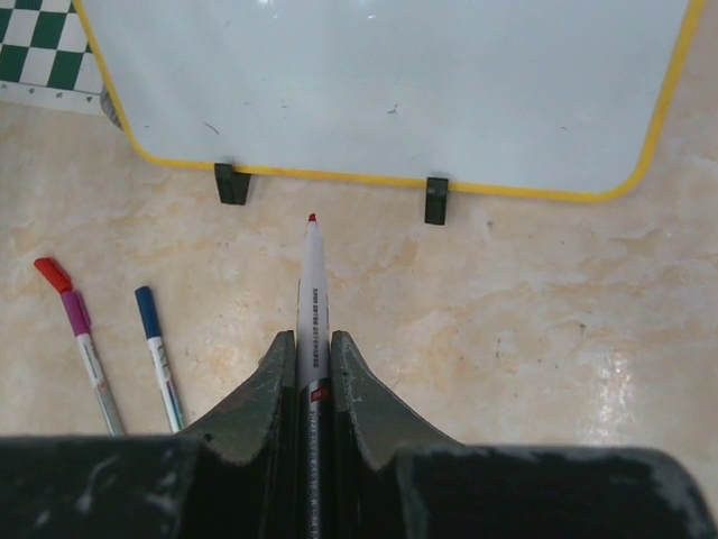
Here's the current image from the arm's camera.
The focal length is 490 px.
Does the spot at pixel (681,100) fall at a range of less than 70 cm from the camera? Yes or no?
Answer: yes
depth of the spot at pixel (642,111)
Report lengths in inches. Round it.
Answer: 10 in
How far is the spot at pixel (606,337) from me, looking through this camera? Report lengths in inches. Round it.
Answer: 12 in
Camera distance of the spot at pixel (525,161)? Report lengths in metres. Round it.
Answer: 0.28 m
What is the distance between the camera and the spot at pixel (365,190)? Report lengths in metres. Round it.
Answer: 0.35 m
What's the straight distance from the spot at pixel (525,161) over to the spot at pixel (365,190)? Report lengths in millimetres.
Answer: 112 mm
